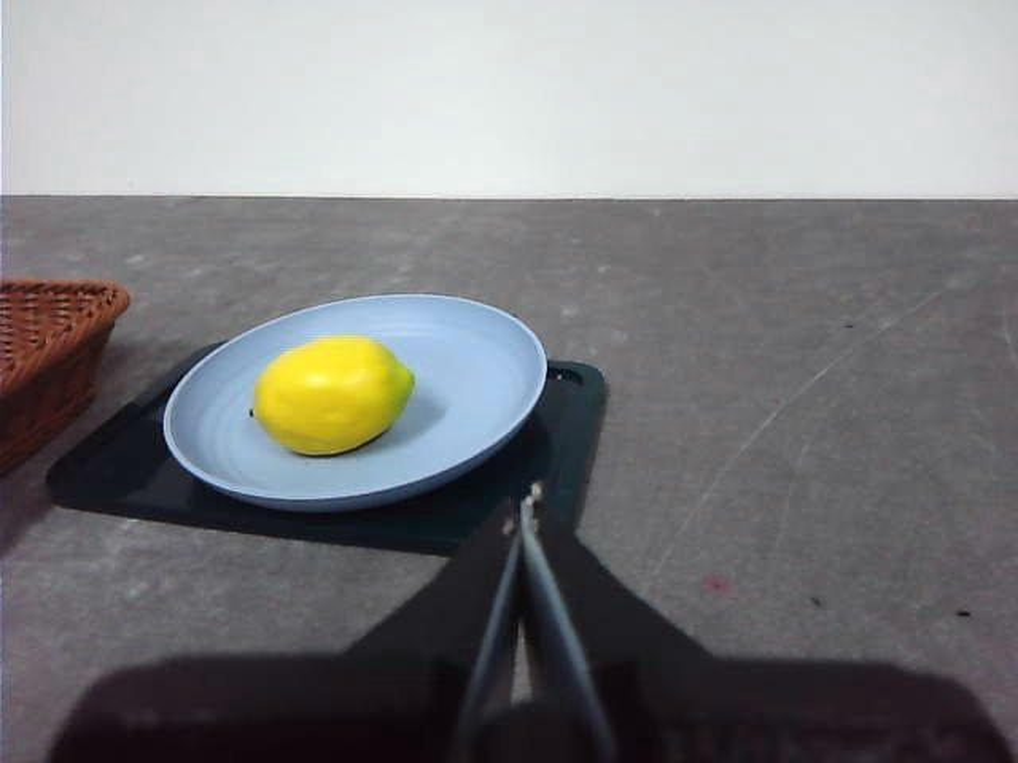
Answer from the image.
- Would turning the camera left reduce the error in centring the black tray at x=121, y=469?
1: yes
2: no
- 1
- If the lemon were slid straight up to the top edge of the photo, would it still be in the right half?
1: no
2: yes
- 1
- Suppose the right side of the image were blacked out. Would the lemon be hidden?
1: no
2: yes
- 1
